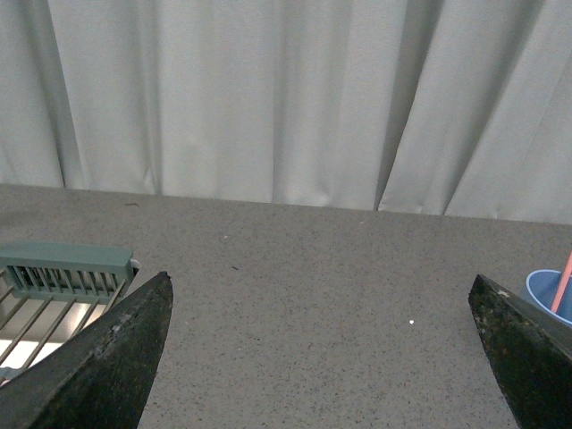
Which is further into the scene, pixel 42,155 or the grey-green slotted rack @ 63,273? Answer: Pixel 42,155.
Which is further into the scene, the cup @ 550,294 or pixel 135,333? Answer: The cup @ 550,294.
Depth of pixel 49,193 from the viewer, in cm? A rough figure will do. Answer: 65 cm.
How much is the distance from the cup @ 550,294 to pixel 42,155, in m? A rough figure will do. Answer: 0.80 m.
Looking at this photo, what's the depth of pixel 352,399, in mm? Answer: 362 mm.
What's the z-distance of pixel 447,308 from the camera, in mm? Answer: 475 mm.
